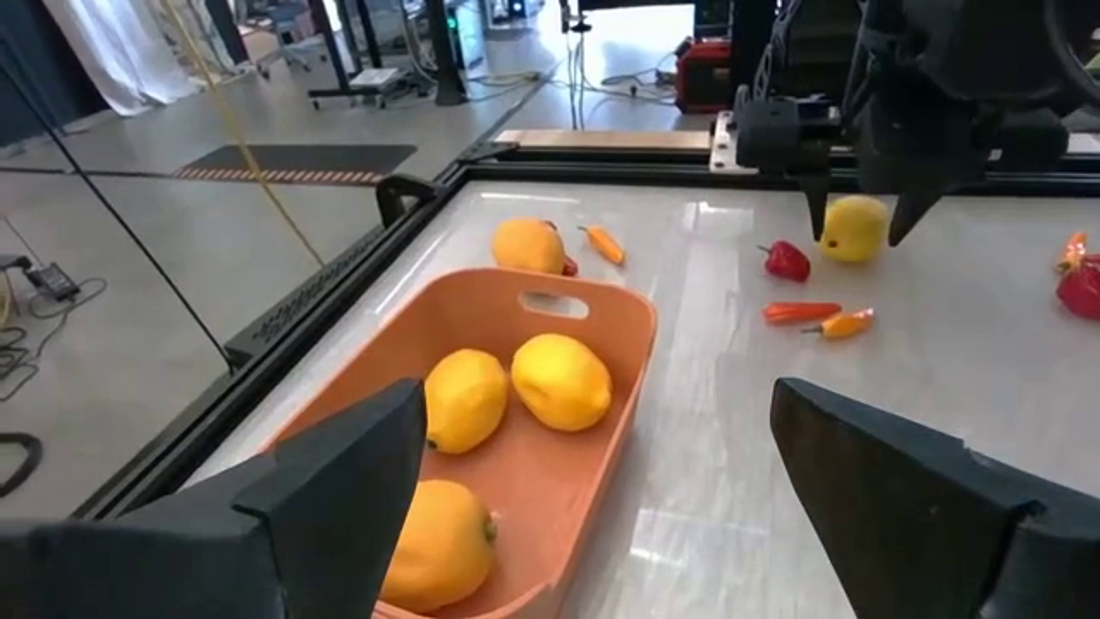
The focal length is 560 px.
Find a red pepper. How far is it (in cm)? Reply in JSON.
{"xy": [788, 263], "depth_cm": 43.8}
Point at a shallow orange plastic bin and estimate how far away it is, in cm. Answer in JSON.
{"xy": [537, 471], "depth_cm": 31.8}
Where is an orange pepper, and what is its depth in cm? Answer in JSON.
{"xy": [602, 239], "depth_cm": 50.5}
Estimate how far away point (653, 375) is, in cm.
37.5
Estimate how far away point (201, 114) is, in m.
4.53
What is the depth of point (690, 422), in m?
0.34
